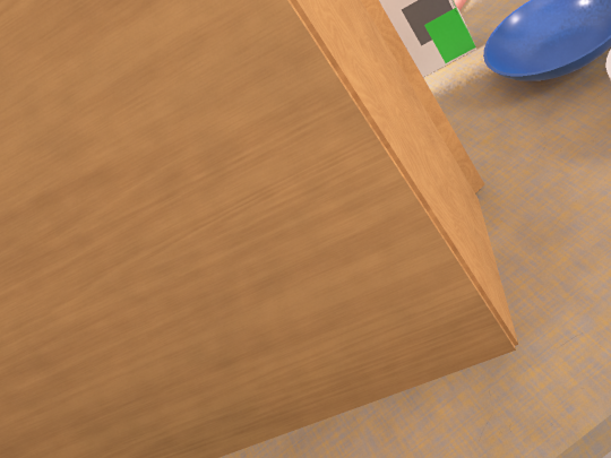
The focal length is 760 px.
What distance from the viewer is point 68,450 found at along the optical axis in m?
0.552

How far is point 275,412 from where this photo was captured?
521mm

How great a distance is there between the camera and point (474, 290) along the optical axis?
0.446 metres

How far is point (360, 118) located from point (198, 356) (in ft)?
0.656

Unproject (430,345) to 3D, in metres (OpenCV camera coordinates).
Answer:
(0.078, 0.072, 0.477)

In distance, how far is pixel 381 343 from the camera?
47.6 centimetres

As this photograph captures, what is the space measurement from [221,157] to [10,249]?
5.46 inches

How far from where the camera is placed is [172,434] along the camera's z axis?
53.8 centimetres

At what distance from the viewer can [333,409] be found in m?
0.518

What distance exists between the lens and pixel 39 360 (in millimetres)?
490

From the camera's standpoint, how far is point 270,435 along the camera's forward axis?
538 mm

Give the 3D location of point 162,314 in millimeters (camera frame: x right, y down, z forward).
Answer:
(-87, 52, 462)

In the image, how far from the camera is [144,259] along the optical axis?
43.4 cm

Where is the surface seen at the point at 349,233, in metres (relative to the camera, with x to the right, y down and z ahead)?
(0.024, 0.002, 0.420)

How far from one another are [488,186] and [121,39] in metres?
0.345
